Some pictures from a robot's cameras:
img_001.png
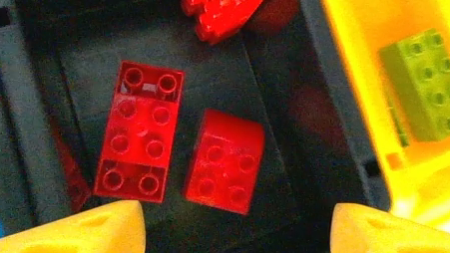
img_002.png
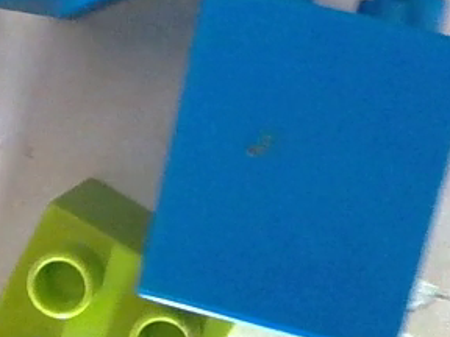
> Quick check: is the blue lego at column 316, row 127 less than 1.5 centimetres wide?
No
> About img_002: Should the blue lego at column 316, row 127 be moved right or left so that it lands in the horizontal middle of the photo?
left
